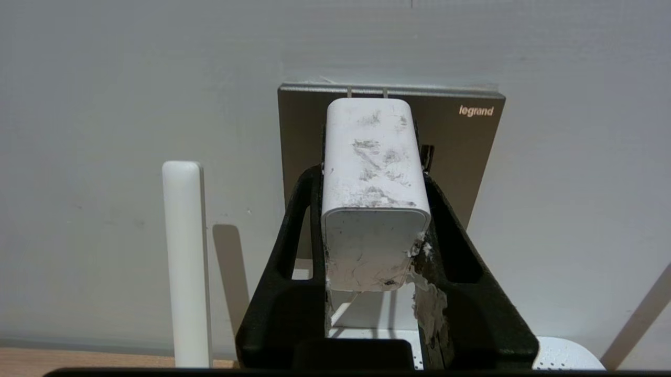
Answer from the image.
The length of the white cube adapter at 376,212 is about 0.07 metres.
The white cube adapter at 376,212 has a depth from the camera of 0.09 metres.
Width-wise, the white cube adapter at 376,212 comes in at 0.03 metres.
